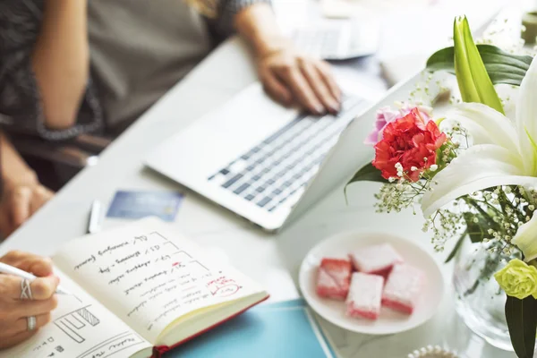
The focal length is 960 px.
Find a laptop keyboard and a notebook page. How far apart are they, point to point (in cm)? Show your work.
Laptop keyboard: pixel (285, 159), depth ≈ 110.4 cm
Notebook page: pixel (150, 276), depth ≈ 91.8 cm
Offset across the image ≈ 17.6 cm
Depth offset = 110.4 - 91.8 = 18.6 cm
Straight-line distance = √(offset across the image² + depth offset²) = √(17.6² + 18.6²) = 25.6 cm
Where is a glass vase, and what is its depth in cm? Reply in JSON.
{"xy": [481, 293], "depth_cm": 87.7}
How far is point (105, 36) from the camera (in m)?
1.415
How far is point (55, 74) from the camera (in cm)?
136.5
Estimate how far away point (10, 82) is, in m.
1.344
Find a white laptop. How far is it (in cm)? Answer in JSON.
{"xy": [272, 152], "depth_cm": 111.8}
